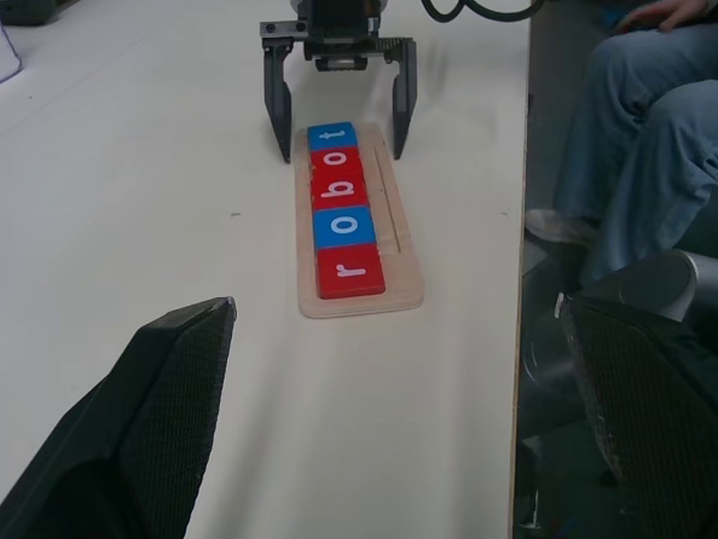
Tell me the distance from the camera to the surface at column 455, row 108. Answer in cm. Round it.
Answer: 35
Looking at this photo, would you say the surface at column 654, row 206 is nearer to the camera than the letter blocks @ column 337, row 207?
Answer: no
Can you tell how far the surface at column 507, row 341 is from the camera (cm)? Round it.
Answer: 21
Looking at this photo, what's the depth of the surface at column 407, row 325 (cm)? Round it.
Answer: 22
how far is the surface at column 654, row 206 from the surface at column 513, row 177 in real life
Answer in cm. Round it.
Answer: 73
For the surface at column 694, row 133 and the surface at column 710, row 312, how much farther from the camera is the first (cm)? Round it.
Answer: 48
